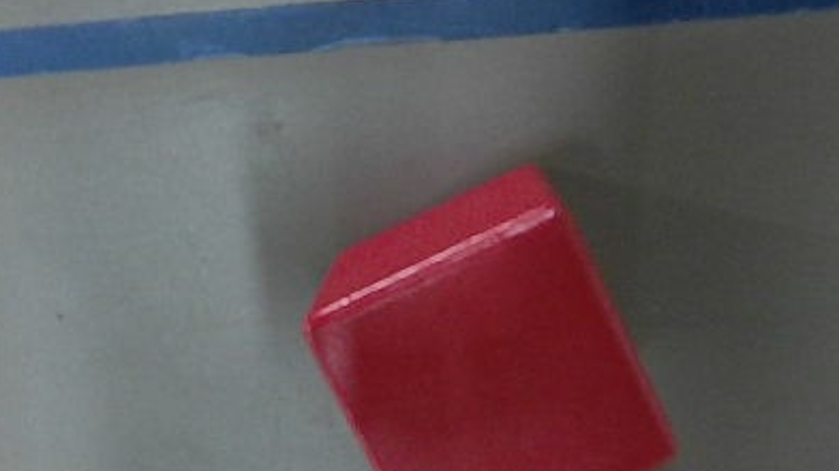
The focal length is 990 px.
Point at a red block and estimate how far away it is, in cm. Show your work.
Pixel: (480, 365)
Endpoints: (354, 427), (610, 306)
Size in pixels = √((610 - 354)² + (427 - 306)²) = 283 px
True size ≈ 4.8 cm
Depth = focal length × true size / size in pixels = 990 × 4.8 / 283 = 16.8 cm
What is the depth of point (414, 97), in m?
0.207
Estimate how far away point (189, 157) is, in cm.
21.1
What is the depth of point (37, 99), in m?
0.211
